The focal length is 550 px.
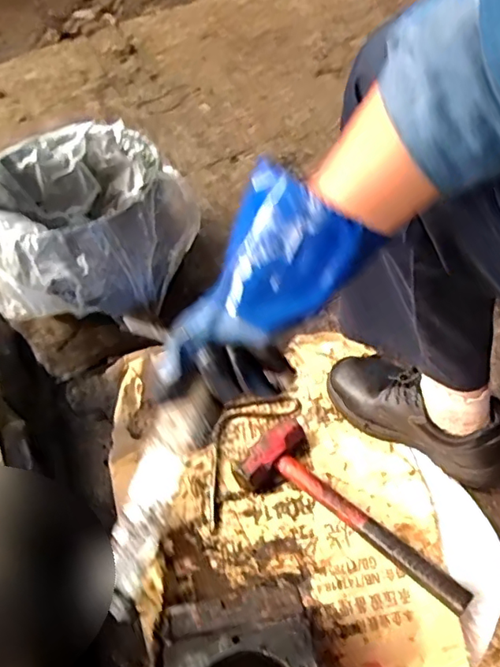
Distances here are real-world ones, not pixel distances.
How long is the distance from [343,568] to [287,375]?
13.04 inches

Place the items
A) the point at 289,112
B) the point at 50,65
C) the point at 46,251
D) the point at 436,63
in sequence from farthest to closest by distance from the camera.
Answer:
the point at 50,65
the point at 289,112
the point at 46,251
the point at 436,63

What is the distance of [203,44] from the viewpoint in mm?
1391

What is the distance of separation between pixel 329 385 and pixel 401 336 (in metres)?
0.169

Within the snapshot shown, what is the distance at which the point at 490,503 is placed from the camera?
2.181 feet

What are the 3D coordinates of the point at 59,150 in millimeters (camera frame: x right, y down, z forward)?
(-307, -293, 973)

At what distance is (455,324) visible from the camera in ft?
1.816

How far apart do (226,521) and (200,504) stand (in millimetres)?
43

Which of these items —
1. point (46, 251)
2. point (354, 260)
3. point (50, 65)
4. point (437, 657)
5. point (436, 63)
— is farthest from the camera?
point (50, 65)

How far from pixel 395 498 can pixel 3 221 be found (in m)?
0.658

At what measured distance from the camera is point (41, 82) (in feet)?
4.628

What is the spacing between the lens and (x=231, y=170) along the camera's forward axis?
1.137 m

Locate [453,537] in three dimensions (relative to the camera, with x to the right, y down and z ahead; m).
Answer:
(0.254, 0.255, 0.644)

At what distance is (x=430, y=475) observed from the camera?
2.293ft

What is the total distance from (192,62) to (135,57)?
145 millimetres

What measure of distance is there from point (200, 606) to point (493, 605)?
0.329 metres

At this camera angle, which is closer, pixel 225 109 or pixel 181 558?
pixel 181 558

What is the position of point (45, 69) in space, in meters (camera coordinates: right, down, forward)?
(-0.478, -0.614, 1.439)

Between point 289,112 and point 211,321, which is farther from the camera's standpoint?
point 289,112

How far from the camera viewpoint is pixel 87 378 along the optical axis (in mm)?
880

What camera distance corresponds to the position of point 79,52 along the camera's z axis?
1449mm

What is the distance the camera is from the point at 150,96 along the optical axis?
4.312 feet

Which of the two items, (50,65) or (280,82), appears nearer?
(280,82)
